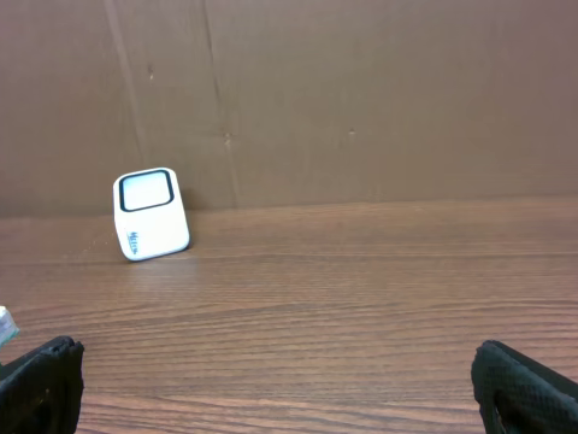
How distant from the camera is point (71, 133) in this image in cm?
64.1

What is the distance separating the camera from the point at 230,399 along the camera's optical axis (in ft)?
1.015

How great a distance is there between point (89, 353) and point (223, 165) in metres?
0.347

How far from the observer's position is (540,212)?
539 millimetres

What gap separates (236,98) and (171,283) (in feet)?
0.944

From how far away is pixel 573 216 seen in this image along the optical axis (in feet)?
1.701

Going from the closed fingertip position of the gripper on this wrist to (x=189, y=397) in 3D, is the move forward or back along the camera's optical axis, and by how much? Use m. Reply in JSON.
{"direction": "forward", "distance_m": 0.221}

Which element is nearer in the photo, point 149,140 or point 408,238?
point 408,238

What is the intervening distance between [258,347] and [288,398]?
6.4cm

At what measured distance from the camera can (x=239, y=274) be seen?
1.555ft

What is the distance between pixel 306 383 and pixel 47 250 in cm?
47.3

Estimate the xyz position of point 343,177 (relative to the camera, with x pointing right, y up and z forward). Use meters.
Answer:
(0.086, 0.061, 0.614)

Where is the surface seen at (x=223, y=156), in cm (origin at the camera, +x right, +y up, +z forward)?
(-10.5, 9.7, 62.4)

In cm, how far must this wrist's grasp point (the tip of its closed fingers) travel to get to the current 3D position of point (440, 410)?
24.2

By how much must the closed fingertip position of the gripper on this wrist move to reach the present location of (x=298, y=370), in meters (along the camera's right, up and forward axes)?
(0.008, -0.095, 0.234)

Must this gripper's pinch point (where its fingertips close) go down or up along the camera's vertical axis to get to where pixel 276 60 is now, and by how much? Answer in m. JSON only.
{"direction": "up", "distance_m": 0.255}

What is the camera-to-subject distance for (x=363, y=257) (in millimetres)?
480

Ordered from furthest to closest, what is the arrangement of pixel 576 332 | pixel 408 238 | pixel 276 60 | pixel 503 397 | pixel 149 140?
pixel 149 140 > pixel 276 60 > pixel 408 238 > pixel 576 332 > pixel 503 397

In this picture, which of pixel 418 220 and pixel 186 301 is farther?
pixel 418 220

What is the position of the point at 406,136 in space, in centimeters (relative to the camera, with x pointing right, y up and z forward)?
(17.2, 11.8, 57.3)

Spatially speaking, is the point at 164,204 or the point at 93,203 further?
the point at 93,203

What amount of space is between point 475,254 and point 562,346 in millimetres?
149

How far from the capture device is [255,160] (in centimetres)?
62.1

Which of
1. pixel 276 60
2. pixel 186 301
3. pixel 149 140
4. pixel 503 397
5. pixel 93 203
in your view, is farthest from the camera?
pixel 93 203

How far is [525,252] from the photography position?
0.453m

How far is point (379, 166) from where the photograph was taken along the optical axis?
599 mm

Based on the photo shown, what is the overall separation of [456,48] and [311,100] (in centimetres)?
20.4
